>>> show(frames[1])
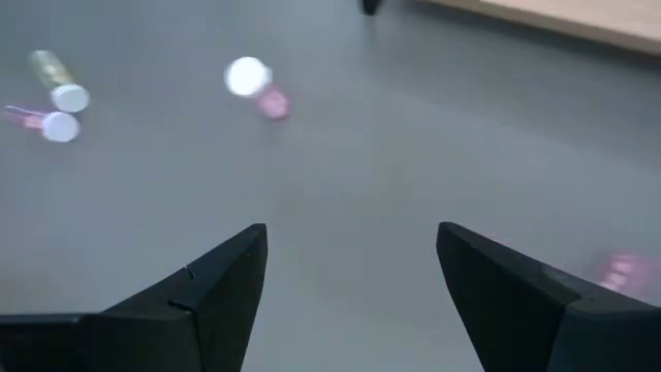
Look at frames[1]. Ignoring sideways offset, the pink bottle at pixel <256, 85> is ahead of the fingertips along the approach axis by 139 mm.
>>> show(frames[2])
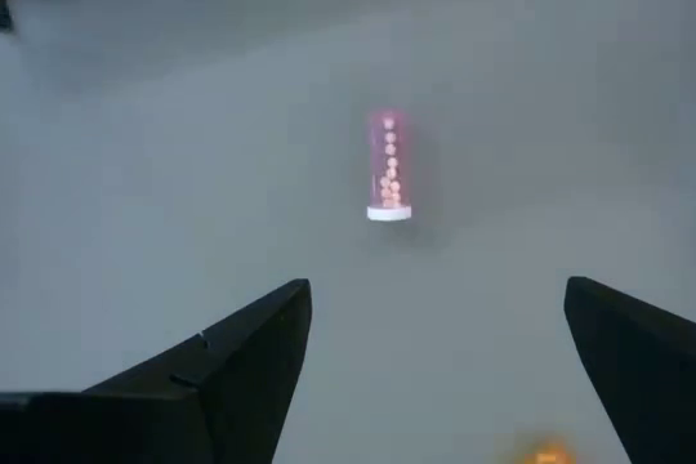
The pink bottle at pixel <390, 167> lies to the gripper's left.
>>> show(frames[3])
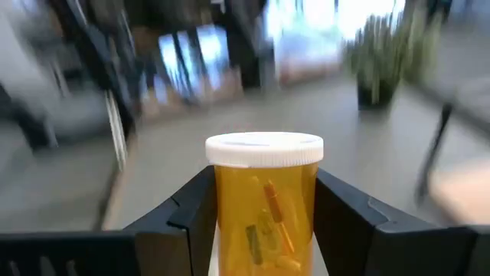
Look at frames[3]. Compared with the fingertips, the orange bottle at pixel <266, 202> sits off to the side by 3 mm to the left.
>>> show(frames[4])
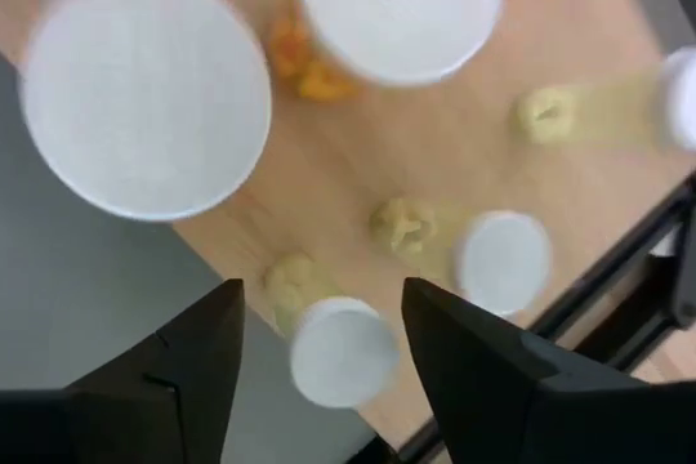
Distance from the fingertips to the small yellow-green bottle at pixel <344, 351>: 19 mm.
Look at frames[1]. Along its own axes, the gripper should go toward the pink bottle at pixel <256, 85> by 61 mm to the left and 39 mm up.
